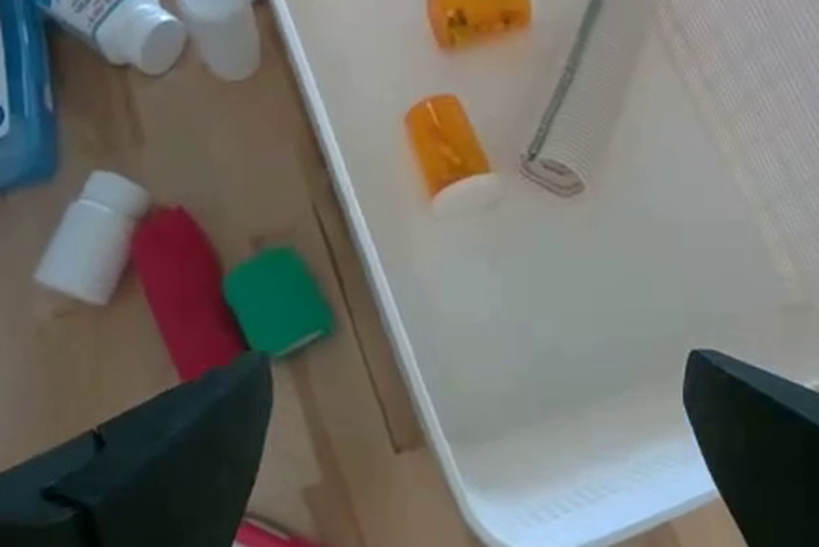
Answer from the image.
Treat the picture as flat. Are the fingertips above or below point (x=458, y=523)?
above
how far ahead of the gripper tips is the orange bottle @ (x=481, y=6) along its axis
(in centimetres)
34.8 centimetres
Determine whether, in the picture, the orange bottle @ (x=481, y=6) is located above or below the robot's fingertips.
above
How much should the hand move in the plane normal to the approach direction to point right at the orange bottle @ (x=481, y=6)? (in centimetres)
right 1.6 centimetres, up 8.3 centimetres
